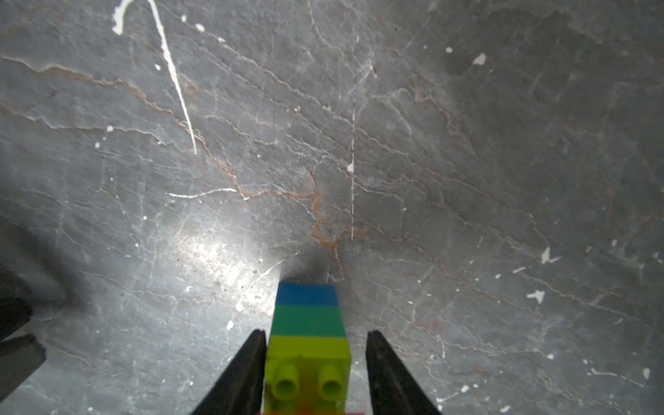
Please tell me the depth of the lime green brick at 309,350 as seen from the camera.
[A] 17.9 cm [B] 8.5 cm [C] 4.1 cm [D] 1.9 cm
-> B
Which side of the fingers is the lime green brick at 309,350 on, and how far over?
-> left 0.5 cm
